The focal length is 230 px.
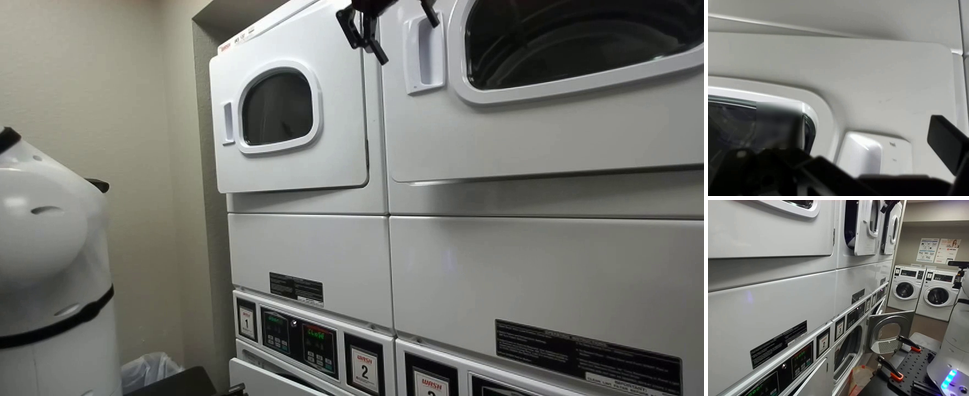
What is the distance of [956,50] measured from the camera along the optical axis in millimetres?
441

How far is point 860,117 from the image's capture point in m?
0.355

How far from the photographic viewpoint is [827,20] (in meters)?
0.496

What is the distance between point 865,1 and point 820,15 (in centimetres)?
11.2

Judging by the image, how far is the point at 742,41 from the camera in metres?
0.443

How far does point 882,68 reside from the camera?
405 mm

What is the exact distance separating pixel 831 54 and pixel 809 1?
19.2 cm

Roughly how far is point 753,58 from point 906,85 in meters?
0.274

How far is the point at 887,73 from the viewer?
1.316 ft

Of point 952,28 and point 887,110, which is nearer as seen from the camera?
point 887,110

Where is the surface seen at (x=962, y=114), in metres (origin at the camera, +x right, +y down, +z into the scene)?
(0.190, 0.025, 0.371)

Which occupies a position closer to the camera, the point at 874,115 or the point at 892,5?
the point at 874,115

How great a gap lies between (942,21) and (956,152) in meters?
0.427

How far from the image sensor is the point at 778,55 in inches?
16.65

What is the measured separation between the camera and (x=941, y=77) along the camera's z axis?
1.309 feet

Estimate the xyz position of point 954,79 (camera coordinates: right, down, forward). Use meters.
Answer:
(0.196, -0.031, 0.409)

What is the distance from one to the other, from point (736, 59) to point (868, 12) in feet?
0.959

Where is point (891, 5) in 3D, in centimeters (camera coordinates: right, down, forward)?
(11.7, -20.5, 52.3)

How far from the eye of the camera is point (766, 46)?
43.6 centimetres

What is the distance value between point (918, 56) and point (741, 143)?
0.360 m

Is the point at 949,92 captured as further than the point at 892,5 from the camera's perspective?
No
